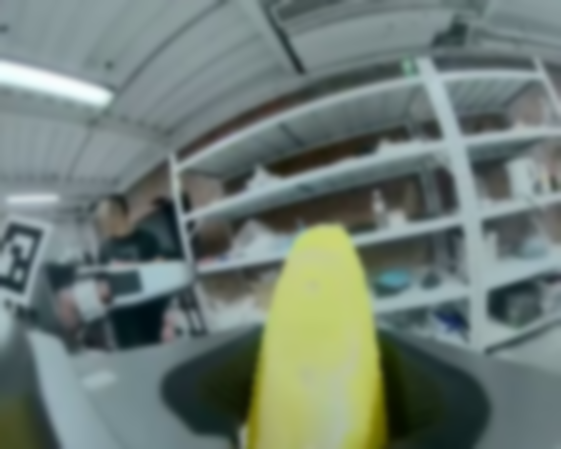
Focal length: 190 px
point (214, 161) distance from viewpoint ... 1.60 m
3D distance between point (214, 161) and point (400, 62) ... 1.87 m
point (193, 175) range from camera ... 2.33 m
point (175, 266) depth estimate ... 0.16 m
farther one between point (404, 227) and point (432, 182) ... Point (432, 182)
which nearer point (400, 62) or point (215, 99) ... Point (400, 62)
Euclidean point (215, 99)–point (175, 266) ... 2.56 m
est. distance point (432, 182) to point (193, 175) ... 2.51 m
